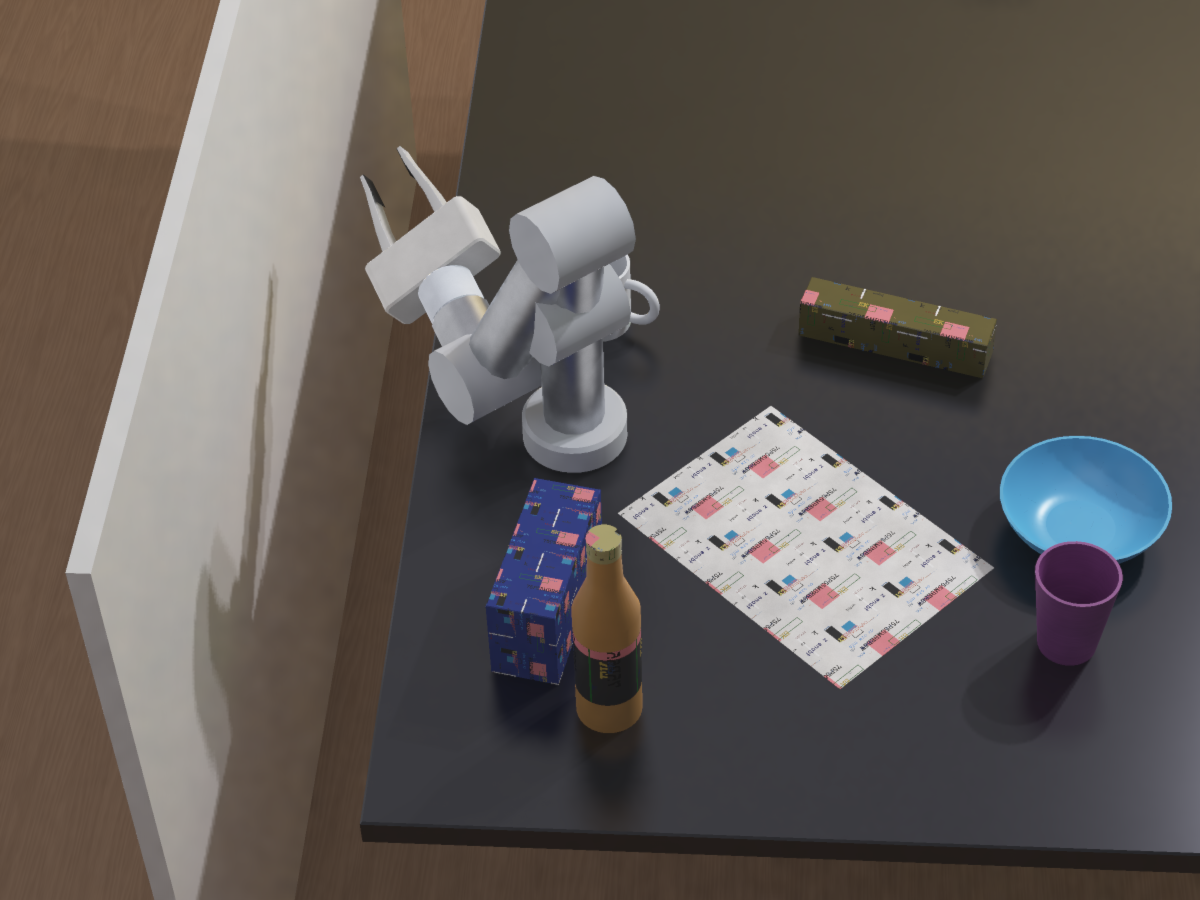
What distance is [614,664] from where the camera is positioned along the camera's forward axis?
220.5 centimetres

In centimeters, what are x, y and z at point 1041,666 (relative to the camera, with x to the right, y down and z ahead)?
(40.3, 19.8, 231.6)

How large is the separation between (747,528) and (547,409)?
22.8cm

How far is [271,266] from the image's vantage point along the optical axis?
2.673 meters

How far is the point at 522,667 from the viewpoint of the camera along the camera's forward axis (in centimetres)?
230.9

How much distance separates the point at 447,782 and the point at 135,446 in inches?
16.24

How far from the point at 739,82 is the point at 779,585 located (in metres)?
0.756

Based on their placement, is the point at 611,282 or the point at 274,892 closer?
the point at 611,282

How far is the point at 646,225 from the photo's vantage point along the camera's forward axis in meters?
2.744

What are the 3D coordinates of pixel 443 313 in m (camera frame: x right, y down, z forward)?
(-0.153, -0.134, 2.485)

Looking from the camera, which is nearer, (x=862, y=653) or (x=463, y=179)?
(x=862, y=653)

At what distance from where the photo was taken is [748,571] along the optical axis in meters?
2.403

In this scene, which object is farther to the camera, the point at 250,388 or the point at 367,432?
the point at 367,432

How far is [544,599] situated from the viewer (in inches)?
89.02

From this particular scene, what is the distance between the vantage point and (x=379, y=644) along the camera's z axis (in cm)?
317.7

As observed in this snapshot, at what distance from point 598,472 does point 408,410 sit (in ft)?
3.277

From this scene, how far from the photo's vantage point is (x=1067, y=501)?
2449mm
